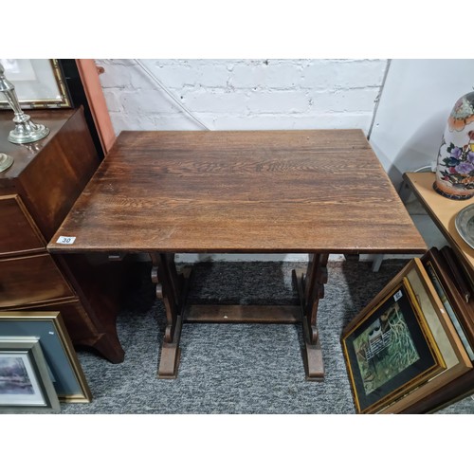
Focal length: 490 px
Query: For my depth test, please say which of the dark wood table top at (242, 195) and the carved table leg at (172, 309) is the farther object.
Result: The carved table leg is further.
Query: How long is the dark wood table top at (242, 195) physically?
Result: Around 1.07 m long.
